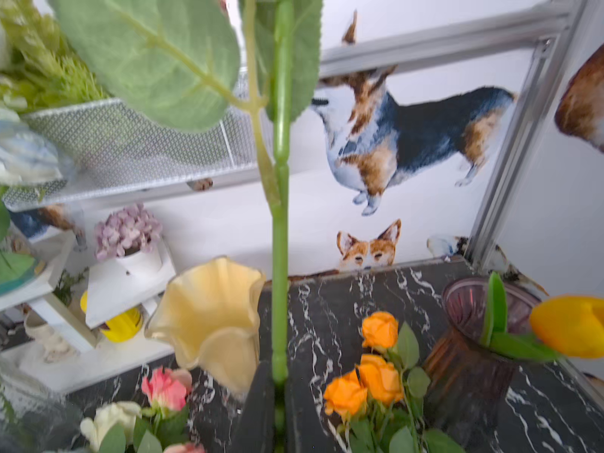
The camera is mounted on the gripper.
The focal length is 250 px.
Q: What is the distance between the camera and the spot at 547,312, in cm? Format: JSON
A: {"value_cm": 17.5}
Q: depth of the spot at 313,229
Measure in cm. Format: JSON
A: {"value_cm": 57.6}
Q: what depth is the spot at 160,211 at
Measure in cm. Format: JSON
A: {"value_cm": 50.4}
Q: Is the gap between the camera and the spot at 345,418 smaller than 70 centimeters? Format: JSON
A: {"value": true}
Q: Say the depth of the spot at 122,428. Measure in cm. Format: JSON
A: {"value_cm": 36.6}
